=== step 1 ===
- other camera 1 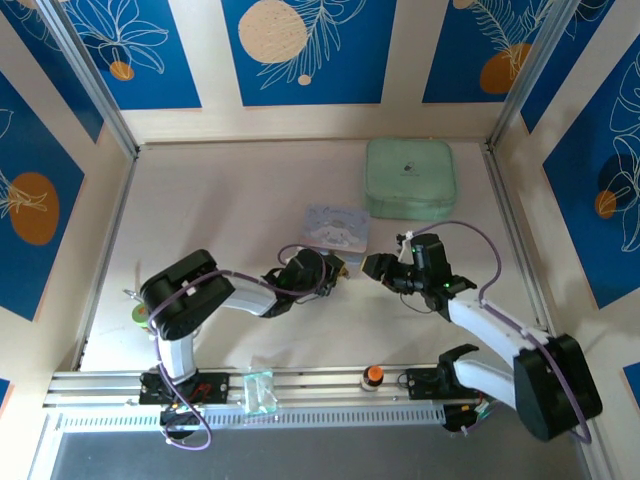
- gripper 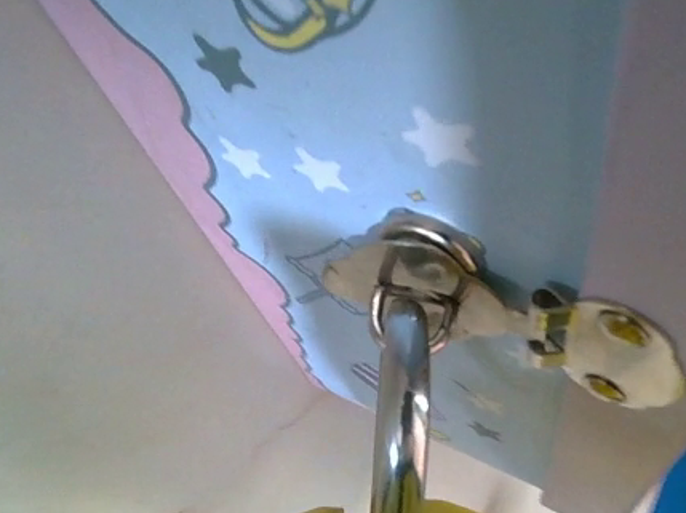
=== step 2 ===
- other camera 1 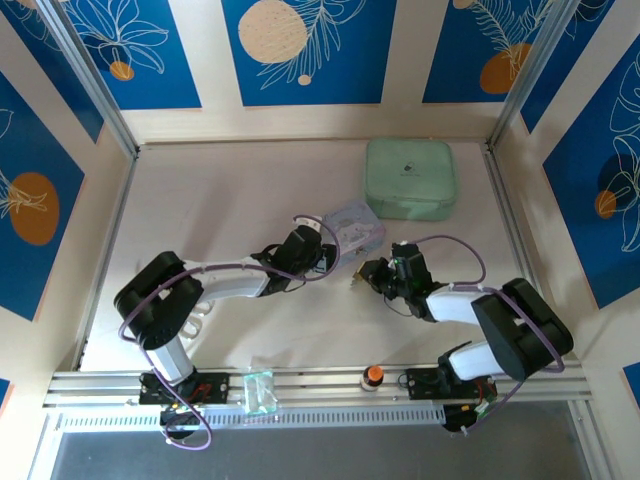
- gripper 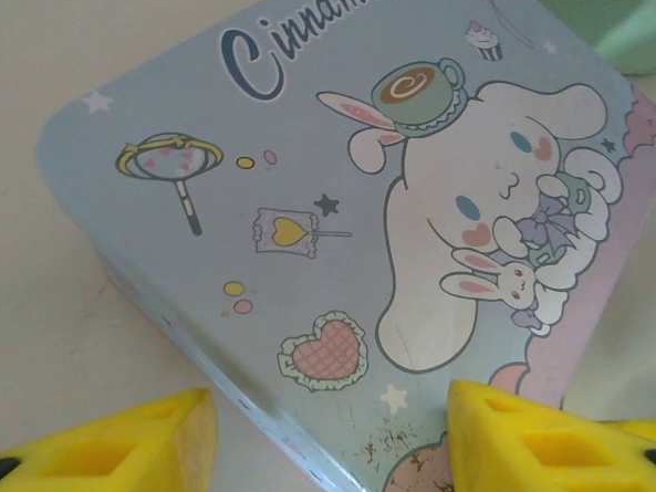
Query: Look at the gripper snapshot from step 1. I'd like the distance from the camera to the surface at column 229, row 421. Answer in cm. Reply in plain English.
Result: I'd say 12.5 cm.
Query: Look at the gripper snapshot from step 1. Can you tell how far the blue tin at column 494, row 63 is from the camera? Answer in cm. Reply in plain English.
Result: The camera is 4.8 cm from the blue tin at column 494, row 63.
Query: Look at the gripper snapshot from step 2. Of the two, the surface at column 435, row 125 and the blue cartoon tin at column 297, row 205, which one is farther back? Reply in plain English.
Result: The surface at column 435, row 125 is the more distant one.
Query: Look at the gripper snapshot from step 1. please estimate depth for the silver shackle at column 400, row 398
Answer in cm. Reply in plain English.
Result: Maybe 6.9 cm.
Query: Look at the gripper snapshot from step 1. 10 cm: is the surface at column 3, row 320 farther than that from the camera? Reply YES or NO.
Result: NO
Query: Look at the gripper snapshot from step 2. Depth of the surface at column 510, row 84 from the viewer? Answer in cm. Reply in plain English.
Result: I'd estimate 13.6 cm.
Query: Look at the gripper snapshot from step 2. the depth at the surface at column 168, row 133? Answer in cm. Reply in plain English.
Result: It's about 9.5 cm away.
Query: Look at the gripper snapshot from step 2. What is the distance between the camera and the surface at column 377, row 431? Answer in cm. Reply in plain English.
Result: Approximately 8.8 cm.
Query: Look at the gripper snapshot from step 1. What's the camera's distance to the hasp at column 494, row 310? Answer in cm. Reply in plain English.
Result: It's about 7.1 cm away.
